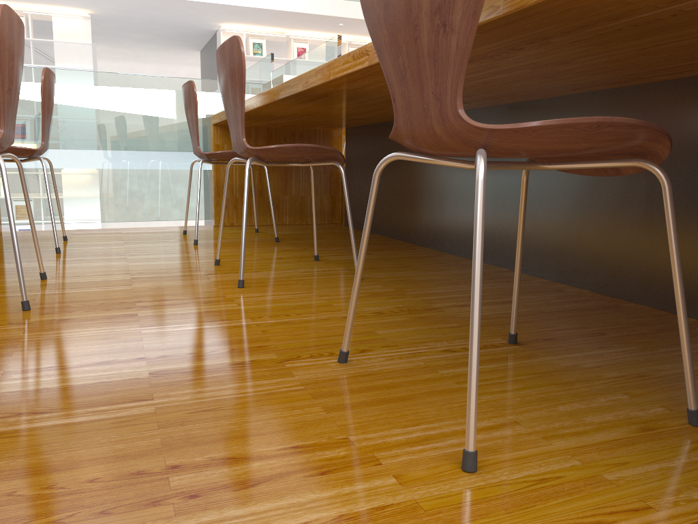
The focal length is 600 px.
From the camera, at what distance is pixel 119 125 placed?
124 inches

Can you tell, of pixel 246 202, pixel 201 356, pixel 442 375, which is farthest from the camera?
pixel 246 202

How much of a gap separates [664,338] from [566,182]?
2.19ft

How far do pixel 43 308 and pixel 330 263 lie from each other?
3.21 ft

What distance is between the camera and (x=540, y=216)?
1.91m

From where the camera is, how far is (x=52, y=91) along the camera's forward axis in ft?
7.77

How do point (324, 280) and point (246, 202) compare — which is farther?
point (324, 280)

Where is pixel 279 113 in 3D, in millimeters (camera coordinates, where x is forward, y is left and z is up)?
(2537, 293, 622)

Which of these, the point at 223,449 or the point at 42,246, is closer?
the point at 223,449

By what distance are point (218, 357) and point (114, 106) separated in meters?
2.45

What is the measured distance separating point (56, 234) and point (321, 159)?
44.8 inches

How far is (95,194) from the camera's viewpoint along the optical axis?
3143 millimetres

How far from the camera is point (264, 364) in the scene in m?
1.05

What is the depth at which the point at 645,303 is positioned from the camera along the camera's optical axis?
154cm

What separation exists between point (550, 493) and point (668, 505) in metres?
0.12

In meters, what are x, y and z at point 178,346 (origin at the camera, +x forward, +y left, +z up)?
(1.15, 0.32, -0.16)

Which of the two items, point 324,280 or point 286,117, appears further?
point 286,117

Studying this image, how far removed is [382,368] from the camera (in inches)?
41.0

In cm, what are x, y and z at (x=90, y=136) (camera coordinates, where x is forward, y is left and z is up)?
(309, 132, 64)

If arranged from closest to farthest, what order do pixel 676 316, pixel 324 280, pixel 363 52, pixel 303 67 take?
pixel 363 52
pixel 676 316
pixel 324 280
pixel 303 67

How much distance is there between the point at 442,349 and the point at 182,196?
8.21 feet

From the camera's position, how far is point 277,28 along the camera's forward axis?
29.2 feet

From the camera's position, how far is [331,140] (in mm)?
3555
